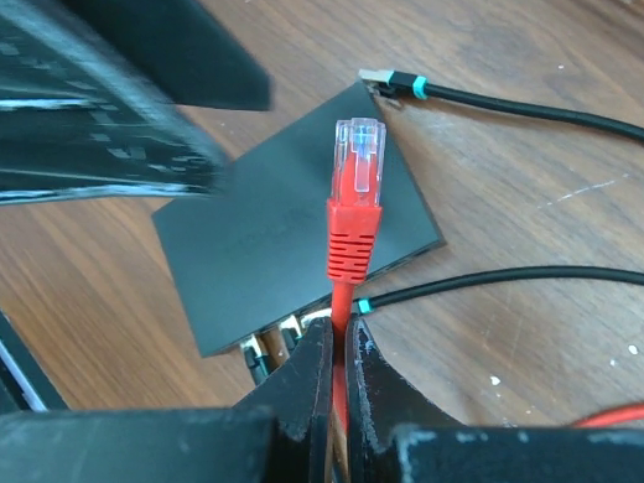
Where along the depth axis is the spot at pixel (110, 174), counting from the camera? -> 12.5 centimeters
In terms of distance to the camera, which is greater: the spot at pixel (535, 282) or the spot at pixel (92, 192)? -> The spot at pixel (535, 282)
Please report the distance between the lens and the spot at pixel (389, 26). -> 29.5 centimeters
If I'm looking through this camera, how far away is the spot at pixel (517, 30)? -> 26.5 centimeters
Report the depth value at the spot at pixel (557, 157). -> 25.0 centimeters
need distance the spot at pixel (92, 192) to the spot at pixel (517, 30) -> 23.9 centimeters
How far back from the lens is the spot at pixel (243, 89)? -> 17.9 centimeters
